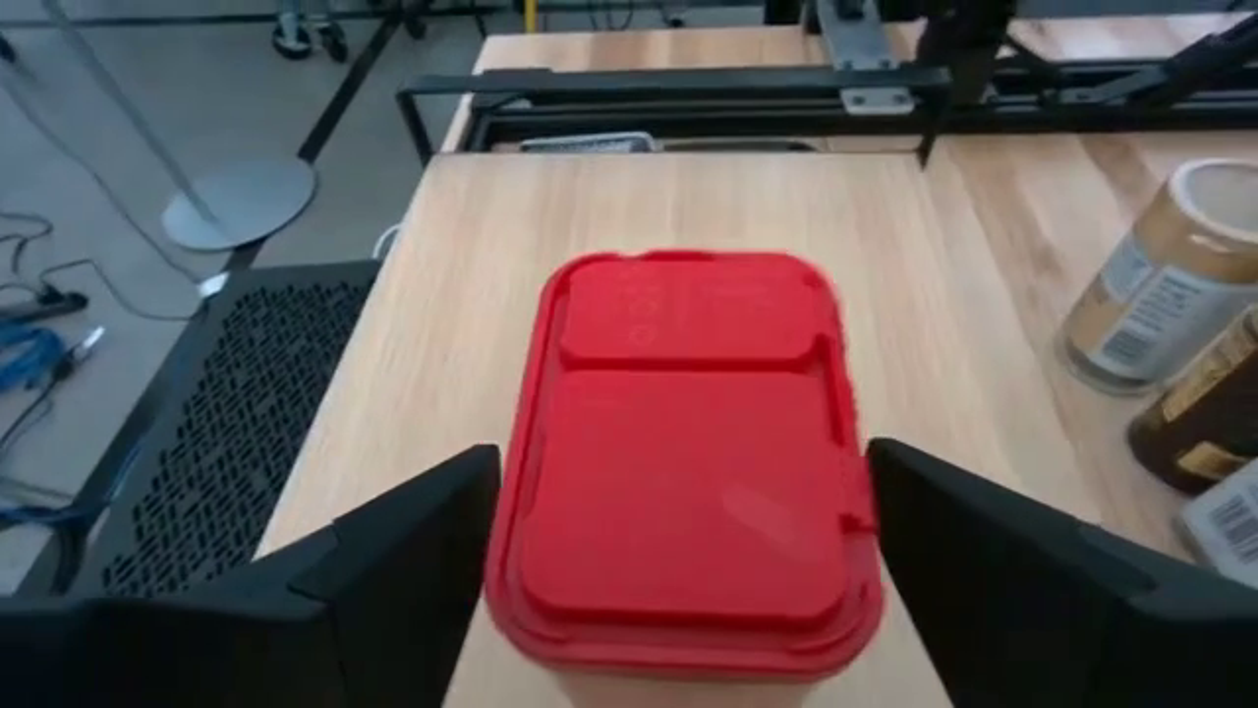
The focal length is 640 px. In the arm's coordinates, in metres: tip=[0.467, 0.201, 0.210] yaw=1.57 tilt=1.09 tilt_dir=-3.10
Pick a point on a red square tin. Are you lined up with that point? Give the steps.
Red square tin: at (688, 463)
Spot straight below the gripper: (692, 471)
Offset right in the image ≈ -0.001 m
Offset up in the image ≈ -0.014 m
Image right, in the arm's axes = (cos(yaw), sin(yaw)) = (cos(1.57), sin(1.57)) = (0.001, 1.000)
Image up, in the arm's axes = (-sin(yaw), cos(yaw)) = (-1.000, 0.001)
Move = offset right × image right + offset up × image up = -0.001 × (0.001, 1.000) + (-0.014) × (-1.000, 0.001) = (0.014, -0.001) m
Target = tip + move = (0.467, 0.201) + (0.014, -0.001) = (0.481, 0.200) m
Distance to move = √(0.014² + (-0.001)²) = 0.014 m
Lined up (within 0.02 m)? 0.014 < 0.02, so yes
